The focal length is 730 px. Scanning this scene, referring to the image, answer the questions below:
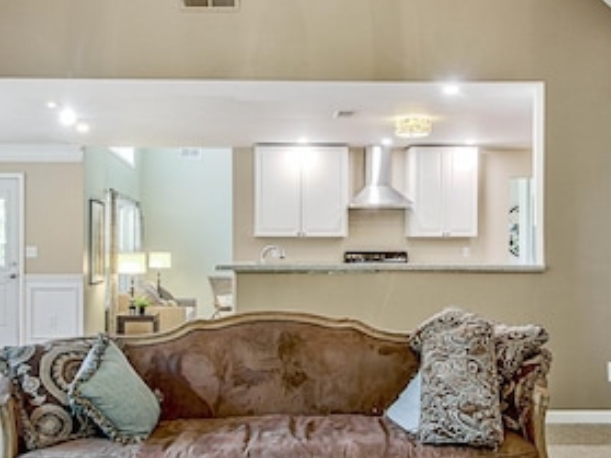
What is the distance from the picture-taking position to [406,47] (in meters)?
4.95

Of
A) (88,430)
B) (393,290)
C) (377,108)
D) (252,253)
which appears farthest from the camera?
(252,253)

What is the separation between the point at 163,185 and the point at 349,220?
4.55 metres

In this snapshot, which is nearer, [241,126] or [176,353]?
[176,353]

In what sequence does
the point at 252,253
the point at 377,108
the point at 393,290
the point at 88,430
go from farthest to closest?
1. the point at 252,253
2. the point at 377,108
3. the point at 393,290
4. the point at 88,430

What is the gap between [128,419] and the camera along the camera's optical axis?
2730mm

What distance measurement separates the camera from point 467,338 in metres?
2.89

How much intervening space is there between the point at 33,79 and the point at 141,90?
0.71 m

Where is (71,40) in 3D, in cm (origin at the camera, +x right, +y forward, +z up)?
(-152, 478, 121)

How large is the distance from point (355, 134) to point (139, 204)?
5.15m

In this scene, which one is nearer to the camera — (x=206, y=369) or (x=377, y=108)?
(x=206, y=369)

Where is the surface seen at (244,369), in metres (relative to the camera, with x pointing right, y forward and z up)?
(-0.28, 3.23, -0.63)

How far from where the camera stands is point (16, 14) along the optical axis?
4.76m

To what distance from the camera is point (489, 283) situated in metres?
5.00

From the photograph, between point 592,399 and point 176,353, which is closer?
point 176,353

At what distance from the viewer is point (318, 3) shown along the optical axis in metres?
4.90

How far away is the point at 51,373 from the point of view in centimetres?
275

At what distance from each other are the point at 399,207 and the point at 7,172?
452cm

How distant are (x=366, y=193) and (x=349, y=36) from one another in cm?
305

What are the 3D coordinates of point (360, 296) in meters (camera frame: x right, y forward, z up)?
(0.36, 4.95, -0.46)

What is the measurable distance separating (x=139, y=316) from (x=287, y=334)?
12.8 ft

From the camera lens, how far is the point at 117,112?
635 centimetres
